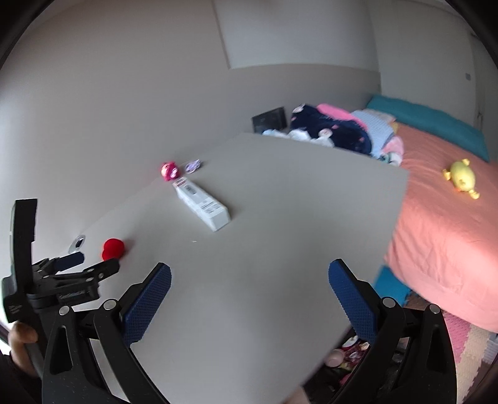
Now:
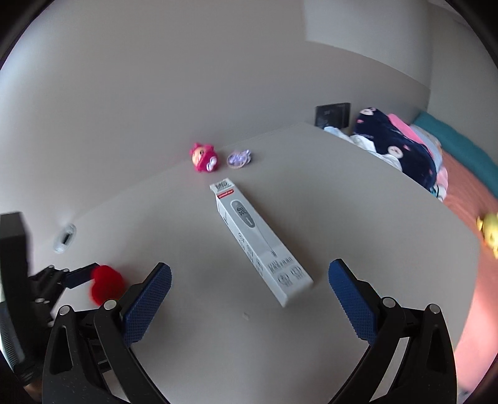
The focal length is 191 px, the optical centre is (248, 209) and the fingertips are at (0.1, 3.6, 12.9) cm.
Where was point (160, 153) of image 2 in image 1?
[139, 173]
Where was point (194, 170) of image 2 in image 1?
[164, 179]
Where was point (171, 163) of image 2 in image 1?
[148, 179]
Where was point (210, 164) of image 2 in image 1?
[173, 173]
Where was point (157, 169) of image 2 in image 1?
[139, 185]
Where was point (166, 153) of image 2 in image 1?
[143, 172]
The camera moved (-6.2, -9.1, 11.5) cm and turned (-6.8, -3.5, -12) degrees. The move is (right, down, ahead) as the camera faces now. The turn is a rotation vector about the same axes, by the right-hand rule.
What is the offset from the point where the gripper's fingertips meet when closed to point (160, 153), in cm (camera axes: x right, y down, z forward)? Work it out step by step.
Match in image 1: (139, 173)
Lens distortion: too large to triangulate
Estimated depth ≈ 29.4 cm
Right of the camera ≈ -15.3 cm
Down from the camera ≈ -9.7 cm
From the fingertips = (right, down, depth) − fingertips = (-15.3, -9.7, 29.4) − (0.1, 3.6, 12.9) = (-15.4, -13.3, 16.5) cm
Between the fingers? no
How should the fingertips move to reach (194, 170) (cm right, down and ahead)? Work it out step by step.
Match in image 1: (164, 179)
Lens distortion: small
Without the rotation = (164, 179) rotated by (6.8, 3.5, 12) degrees = (186, 140)
Parallax in y = 140 − 170 = -30 px
Pixels from centre = 140 − 209 = -69 px
Depth = (focal length × move down − pixels from centre × move ahead) ÷ parallax = (191 × (-9.1) − (-69) × 11.5) ÷ (-30) = (-1738.1 − (-793.5)) ÷ (-30) = -944.6 ÷ (-30) = 31.5 cm
Right of the camera ≈ -9.3 cm
Down from the camera ≈ -6.8 cm
From the fingertips = (right, down, depth) − fingertips = (-9.3, -6.8, 31.5) − (0.1, 3.6, 12.9) = (-9.4, -10.4, 18.6) cm
Between the fingers? no
